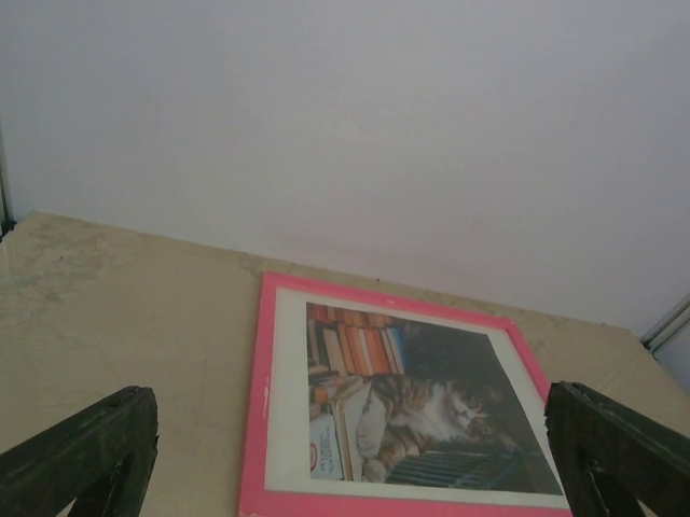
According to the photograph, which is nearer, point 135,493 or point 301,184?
point 135,493

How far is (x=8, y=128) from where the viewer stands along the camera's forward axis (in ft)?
1.671

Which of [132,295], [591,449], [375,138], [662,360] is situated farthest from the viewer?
[662,360]

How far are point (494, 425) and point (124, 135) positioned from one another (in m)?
0.597

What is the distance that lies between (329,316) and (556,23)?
466mm

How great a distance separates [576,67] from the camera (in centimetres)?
53.2

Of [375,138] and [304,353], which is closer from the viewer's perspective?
[304,353]

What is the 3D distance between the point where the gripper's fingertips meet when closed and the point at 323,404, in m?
0.402

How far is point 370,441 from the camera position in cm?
45.7

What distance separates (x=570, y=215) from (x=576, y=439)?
0.683m

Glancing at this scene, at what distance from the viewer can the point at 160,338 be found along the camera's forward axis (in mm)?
481

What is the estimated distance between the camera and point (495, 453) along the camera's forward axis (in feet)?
1.631

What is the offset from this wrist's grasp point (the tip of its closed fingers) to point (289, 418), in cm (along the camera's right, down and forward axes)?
(-6.2, 13.5, 35.1)

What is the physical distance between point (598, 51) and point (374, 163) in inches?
12.26

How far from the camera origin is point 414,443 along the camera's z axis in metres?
0.473

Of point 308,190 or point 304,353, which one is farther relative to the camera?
point 308,190

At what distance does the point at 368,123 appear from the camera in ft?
1.810

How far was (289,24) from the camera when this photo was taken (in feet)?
1.545

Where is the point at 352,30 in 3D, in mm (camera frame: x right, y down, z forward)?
(6, -264, 482)

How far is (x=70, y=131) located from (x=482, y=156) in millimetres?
543

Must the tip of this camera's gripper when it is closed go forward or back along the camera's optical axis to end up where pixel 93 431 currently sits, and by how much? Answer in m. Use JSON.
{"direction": "back", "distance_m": 0.023}

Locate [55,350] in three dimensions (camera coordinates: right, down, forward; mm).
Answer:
(-299, 93, 427)

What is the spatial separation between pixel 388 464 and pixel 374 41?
0.475 metres

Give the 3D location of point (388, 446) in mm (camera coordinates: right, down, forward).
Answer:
(46, 204, 459)

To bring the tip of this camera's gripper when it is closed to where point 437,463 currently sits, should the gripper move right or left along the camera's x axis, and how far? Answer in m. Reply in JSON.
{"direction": "right", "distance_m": 0.098}

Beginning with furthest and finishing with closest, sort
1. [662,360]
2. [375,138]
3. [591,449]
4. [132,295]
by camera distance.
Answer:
[662,360]
[375,138]
[132,295]
[591,449]

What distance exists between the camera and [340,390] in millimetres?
498
